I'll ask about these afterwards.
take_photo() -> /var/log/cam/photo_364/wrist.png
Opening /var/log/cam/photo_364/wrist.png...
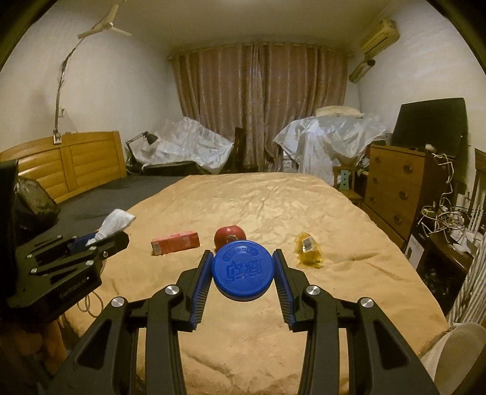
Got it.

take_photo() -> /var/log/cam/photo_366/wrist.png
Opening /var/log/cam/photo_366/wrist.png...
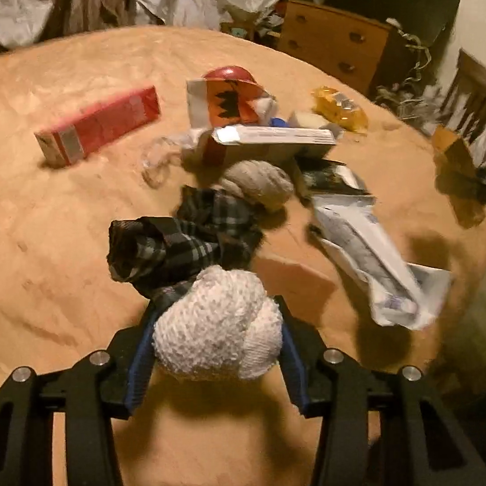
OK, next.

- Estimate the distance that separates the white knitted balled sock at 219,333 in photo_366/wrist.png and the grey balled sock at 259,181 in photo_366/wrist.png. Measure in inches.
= 5.2
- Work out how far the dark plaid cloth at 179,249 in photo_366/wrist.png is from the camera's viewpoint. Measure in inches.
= 4.2
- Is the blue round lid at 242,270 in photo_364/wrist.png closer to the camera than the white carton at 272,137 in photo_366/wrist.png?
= yes
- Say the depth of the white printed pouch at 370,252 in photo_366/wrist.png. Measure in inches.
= 5.9
